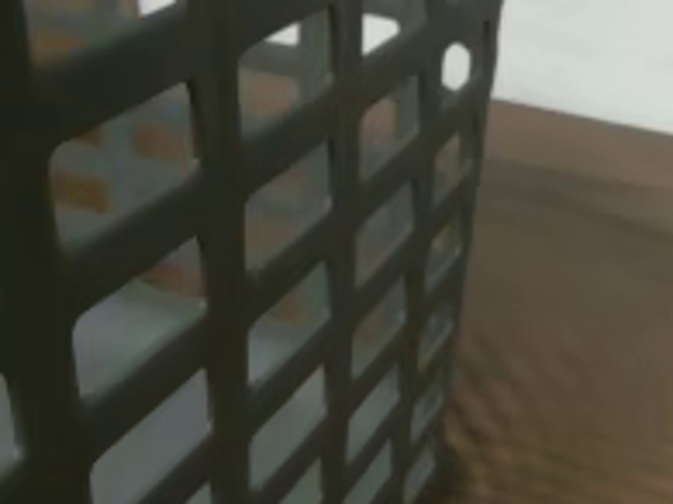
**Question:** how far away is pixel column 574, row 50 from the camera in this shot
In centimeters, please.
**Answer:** 61.3cm.

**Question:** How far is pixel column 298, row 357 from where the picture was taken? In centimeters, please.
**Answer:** 20.5cm.

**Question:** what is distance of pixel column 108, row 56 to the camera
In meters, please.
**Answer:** 0.139m.

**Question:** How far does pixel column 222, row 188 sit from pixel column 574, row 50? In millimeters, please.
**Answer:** 480mm.

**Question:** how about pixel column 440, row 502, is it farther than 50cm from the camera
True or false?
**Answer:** False.

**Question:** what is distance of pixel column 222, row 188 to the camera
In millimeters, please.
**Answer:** 168mm.

